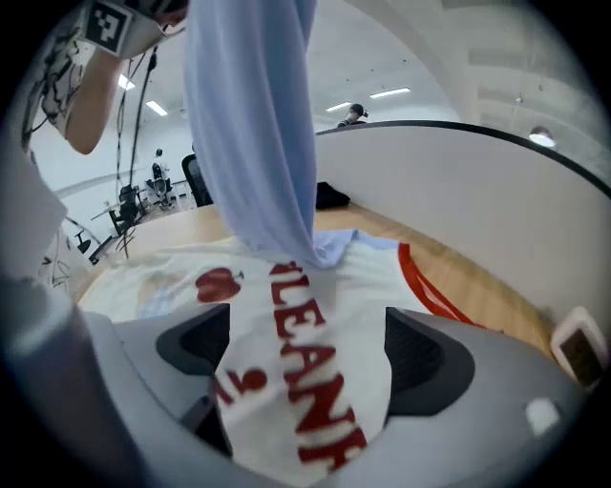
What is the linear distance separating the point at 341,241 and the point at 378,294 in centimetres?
10.8

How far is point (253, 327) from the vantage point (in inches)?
4.64

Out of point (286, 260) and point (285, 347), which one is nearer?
point (285, 347)

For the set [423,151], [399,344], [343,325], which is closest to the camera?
[399,344]

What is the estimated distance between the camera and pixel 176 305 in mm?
129

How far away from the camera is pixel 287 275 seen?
178mm

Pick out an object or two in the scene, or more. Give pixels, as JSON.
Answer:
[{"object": "red lettering", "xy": [316, 395]}]

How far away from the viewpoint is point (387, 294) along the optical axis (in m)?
0.152

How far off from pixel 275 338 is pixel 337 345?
0.055m

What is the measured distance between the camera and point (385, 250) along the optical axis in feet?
0.731

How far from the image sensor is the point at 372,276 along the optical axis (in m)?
0.177

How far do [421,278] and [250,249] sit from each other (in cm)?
25.2

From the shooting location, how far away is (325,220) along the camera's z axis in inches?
13.58

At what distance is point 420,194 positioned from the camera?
26.3 centimetres

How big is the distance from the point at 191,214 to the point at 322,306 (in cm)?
50.2

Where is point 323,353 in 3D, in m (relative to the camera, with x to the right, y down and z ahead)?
(0.016, 0.098, 0.104)

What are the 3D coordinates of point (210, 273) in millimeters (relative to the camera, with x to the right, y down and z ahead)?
(-128, 47, 174)

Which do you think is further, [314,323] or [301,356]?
[314,323]
